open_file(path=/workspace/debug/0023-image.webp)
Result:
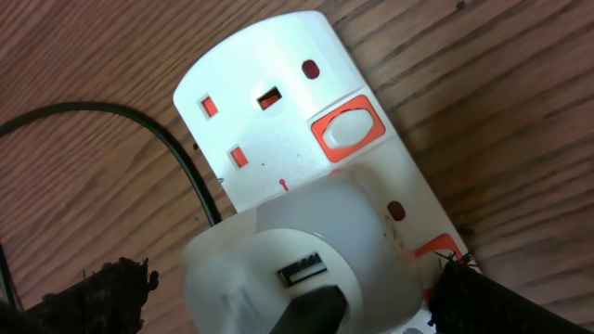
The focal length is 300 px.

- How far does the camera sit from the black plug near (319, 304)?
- The z-distance from the camera to the black plug near (319, 304) is 69 millimetres.
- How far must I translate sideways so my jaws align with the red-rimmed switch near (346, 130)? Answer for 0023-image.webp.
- To line the gripper up with the red-rimmed switch near (346, 130), it needs to move 17 millimetres right.
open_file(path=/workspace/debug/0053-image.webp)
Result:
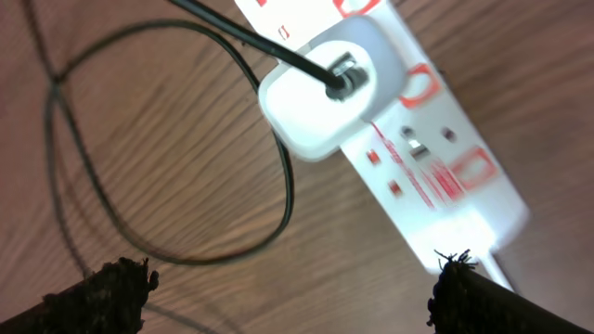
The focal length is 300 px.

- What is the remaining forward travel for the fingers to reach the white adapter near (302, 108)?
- Depth-wise, along the approach, the white adapter near (302, 108) lies in front of the fingers by 70 millimetres.
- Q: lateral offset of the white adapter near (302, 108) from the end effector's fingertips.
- The sideways correction needed to align the end effector with the white adapter near (302, 108) is 3 millimetres right.
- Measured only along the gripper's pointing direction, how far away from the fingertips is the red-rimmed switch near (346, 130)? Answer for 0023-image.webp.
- The approach-axis offset between the TCP and the red-rimmed switch near (346, 130) is 25 millimetres.
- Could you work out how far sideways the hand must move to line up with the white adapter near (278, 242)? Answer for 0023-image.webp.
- Seen from the wrist camera, the white adapter near (278, 242) is offset from the fingertips by 4 millimetres left.
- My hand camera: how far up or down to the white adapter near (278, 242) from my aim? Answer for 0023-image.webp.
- In the wrist view, the vertical jog that puts the tool tip in line with the white adapter near (278, 242) is 22 millimetres up.
